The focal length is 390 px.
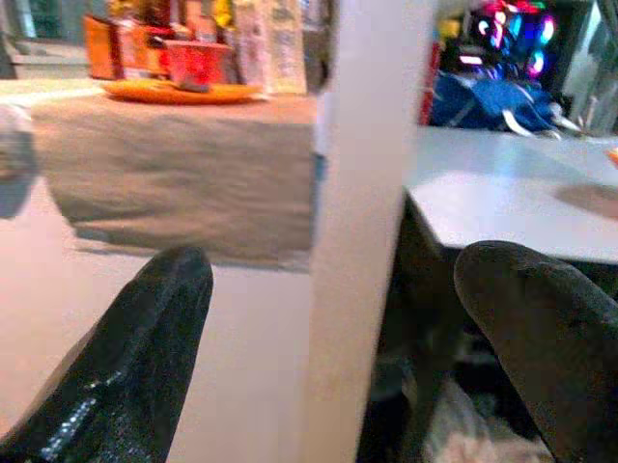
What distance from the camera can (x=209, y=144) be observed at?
435 mm

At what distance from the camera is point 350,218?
46.1 centimetres

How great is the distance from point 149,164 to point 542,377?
1.481 ft

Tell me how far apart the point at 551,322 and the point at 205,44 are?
0.742m

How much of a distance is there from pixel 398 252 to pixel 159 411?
44.5cm

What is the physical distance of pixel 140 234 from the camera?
1.623 ft

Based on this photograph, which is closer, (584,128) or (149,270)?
(149,270)

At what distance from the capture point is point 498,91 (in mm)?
1039

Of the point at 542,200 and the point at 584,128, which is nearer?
the point at 542,200

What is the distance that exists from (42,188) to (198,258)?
0.510m

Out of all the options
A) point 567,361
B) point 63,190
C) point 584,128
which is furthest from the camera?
point 584,128

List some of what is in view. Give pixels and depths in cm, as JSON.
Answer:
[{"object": "white pillar", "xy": [362, 222], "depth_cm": 46.2}]

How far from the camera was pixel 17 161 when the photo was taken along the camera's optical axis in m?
0.473

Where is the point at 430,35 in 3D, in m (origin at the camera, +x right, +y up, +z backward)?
(0.120, 0.186, -0.381)

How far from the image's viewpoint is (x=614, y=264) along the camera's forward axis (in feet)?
1.135

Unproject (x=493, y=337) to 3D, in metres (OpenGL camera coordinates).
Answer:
(0.042, -0.026, -0.088)

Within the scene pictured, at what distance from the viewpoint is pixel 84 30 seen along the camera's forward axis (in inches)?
32.32

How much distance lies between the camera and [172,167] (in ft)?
1.476
